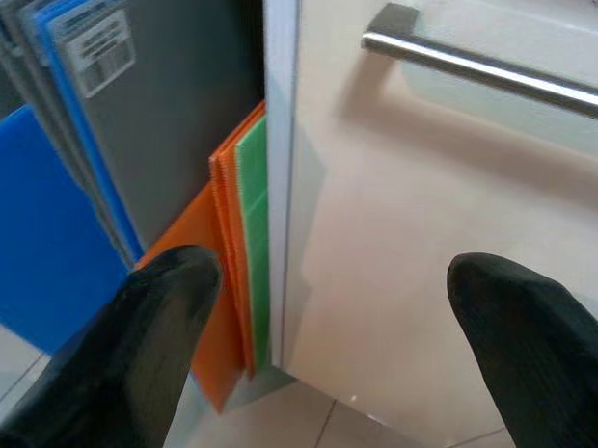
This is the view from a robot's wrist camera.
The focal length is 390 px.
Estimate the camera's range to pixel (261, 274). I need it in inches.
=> Approximately 17.0 in
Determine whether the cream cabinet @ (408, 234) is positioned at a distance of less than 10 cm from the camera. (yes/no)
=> No
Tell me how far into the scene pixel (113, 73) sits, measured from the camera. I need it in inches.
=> Approximately 7.5 in
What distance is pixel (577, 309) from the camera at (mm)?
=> Approximately 66 mm
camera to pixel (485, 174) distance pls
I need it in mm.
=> Approximately 208 mm
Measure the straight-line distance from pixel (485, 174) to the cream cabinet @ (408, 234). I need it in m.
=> Approximately 0.077 m
